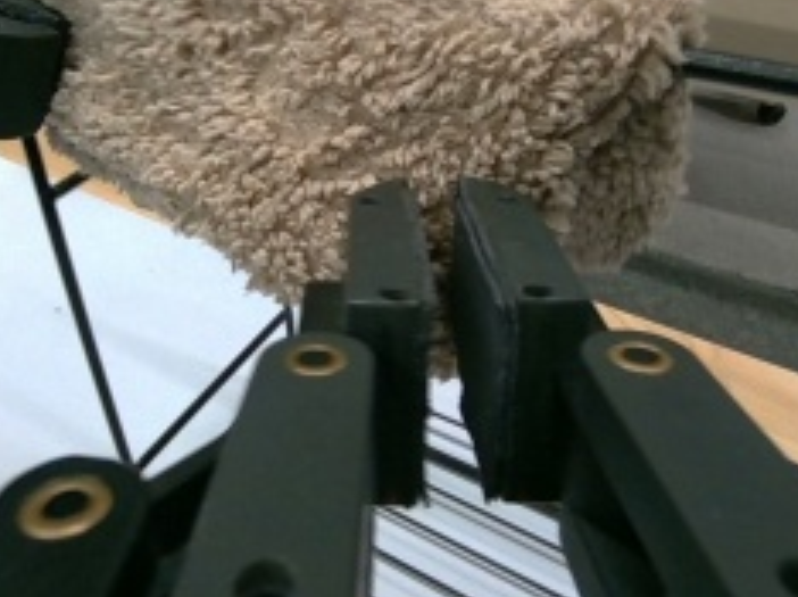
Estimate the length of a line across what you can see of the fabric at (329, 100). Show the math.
True size: about 11.7 cm
Opposite edges: (67, 66), (682, 147)
Apparent size = sqrt((682 - 67)^2 + (147 - 66)^2) = 620 px
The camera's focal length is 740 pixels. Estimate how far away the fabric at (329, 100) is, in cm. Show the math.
Depth = focal length * true size / apparent size = 740 * 11.7 / 620 = 14.0 cm
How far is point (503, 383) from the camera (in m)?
0.08
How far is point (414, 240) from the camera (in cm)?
8.9
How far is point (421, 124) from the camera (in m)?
0.11
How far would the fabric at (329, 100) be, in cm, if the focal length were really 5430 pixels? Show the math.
Depth = focal length * true size / apparent size = 5430 * 11.7 / 620 = 102.5 cm
